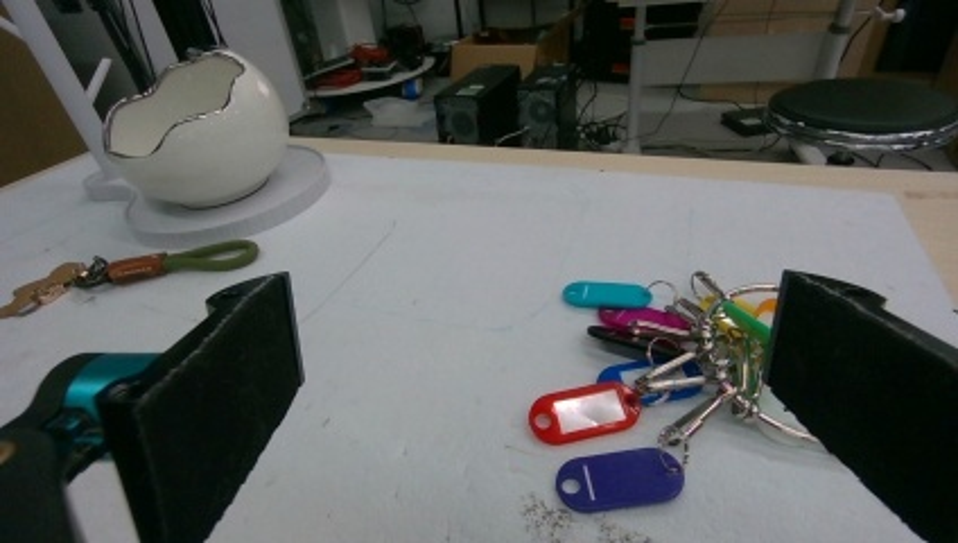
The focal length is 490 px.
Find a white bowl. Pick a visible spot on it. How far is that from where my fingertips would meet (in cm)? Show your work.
Where the fingertips would meet: at (517, 308), depth ≈ 11.2 cm
White bowl: at (197, 132), depth ≈ 33.5 cm
Ahead = object depth - fingertip depth = 33.5 - 11.2 = 22.3 cm
Right of the fingertips ≈ -20.2 cm
Down from the fingertips ≈ -10.4 cm
Total distance = √(ahead² + right² + down²) = √(22.3² + (-20.2)² + (-10.4)²) = 31.8 cm
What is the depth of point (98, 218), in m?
0.432
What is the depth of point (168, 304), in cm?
31.4
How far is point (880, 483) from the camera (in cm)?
7.1
